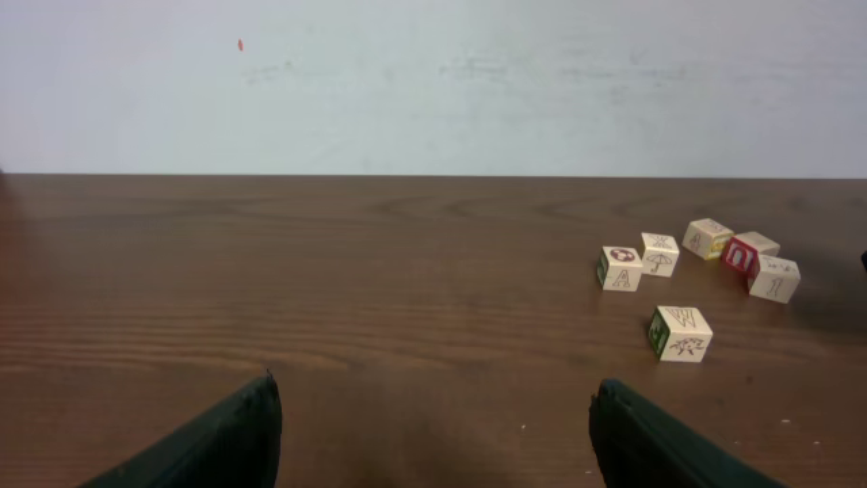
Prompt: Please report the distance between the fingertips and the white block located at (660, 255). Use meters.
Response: 0.381 m

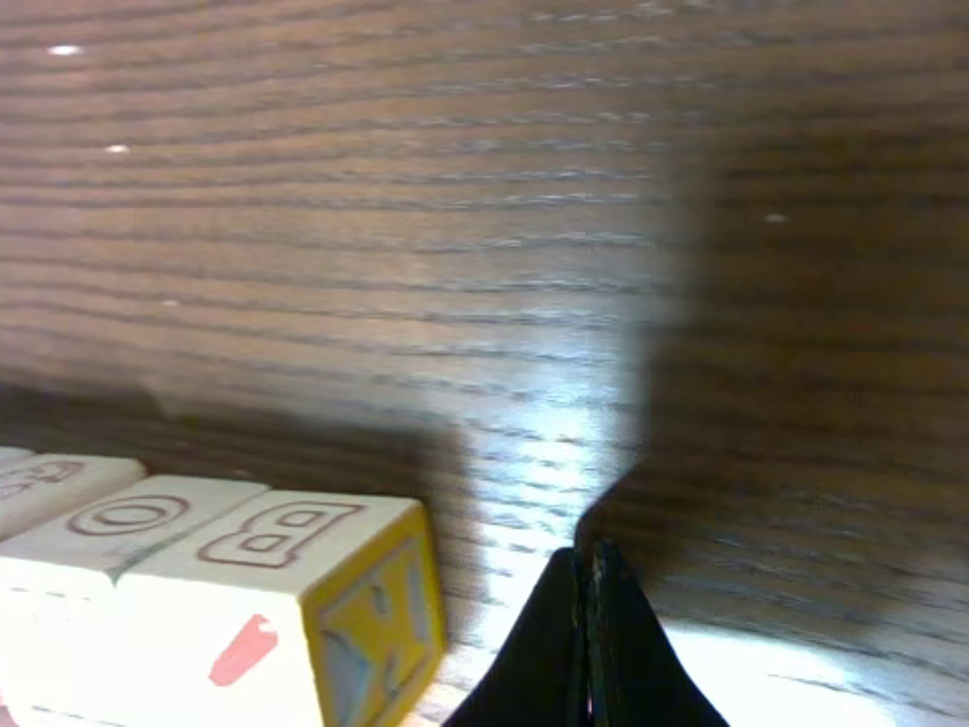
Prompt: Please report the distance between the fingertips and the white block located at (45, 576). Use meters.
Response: 0.075 m

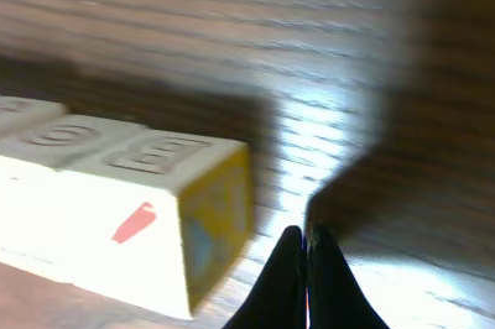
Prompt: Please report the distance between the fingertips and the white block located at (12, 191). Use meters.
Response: 0.068 m

